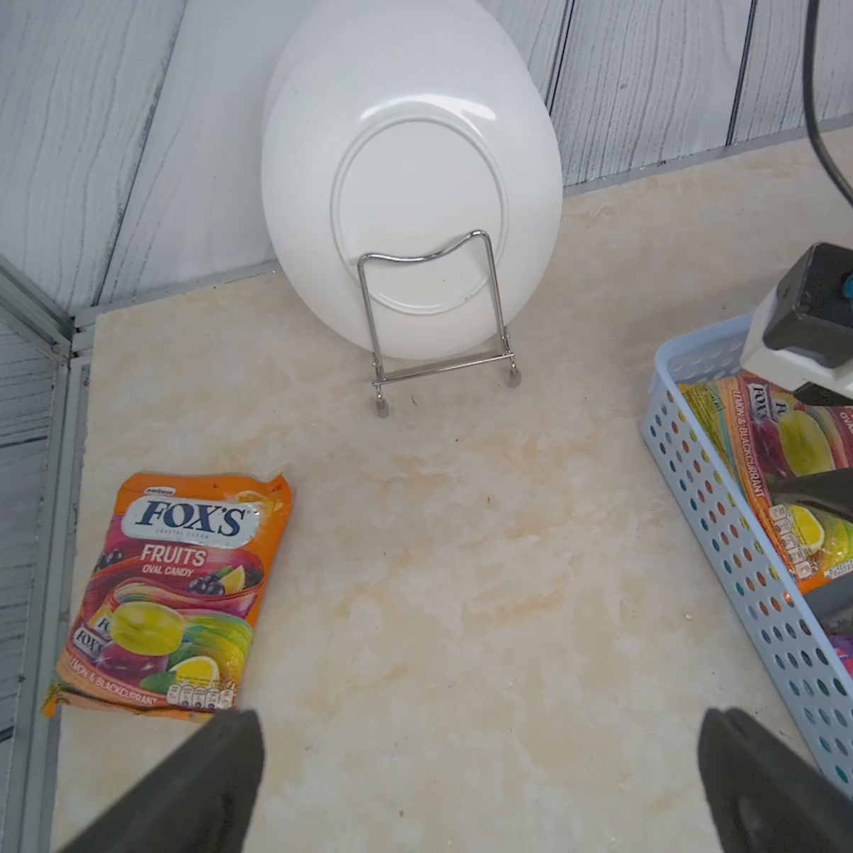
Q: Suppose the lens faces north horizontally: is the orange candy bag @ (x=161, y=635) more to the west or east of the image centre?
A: West
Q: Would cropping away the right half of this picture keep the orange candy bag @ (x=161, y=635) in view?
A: Yes
